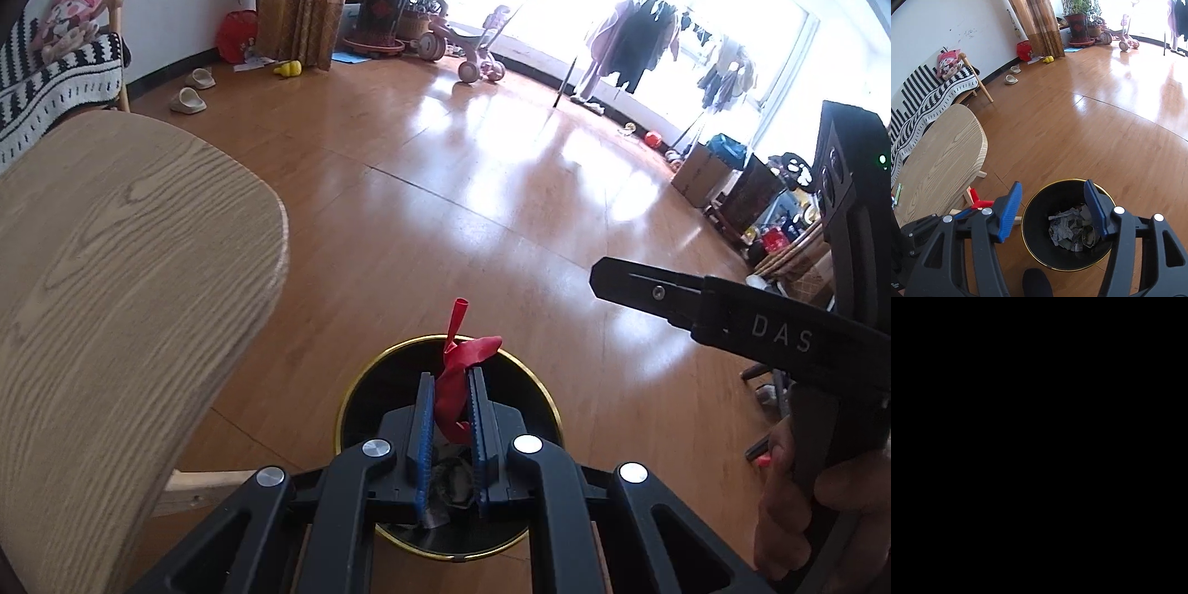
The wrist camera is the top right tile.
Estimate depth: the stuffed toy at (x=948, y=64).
1082 mm, roughly.

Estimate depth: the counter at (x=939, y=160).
306 mm, roughly.

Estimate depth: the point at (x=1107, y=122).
731 mm, roughly.

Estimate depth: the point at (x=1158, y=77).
814 mm, roughly.

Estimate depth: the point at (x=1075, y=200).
457 mm, roughly.

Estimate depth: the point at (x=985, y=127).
1136 mm, roughly.

